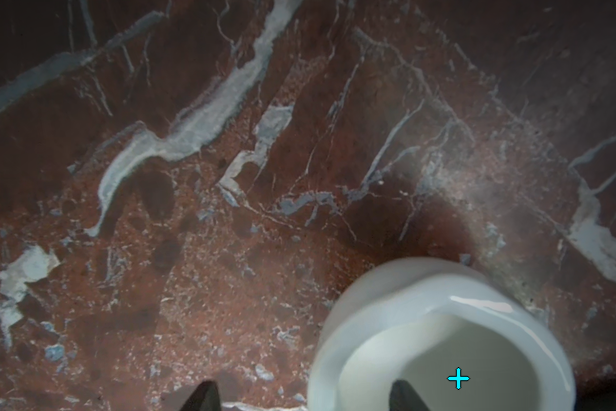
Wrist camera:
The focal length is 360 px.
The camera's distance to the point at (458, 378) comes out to 12 centimeters.
